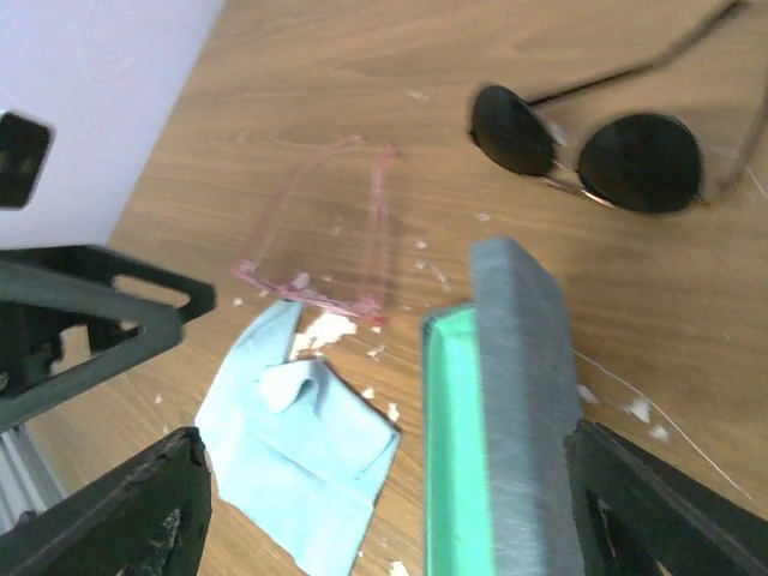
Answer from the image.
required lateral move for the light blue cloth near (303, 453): left
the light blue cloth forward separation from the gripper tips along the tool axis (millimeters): 158
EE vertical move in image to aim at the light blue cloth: down
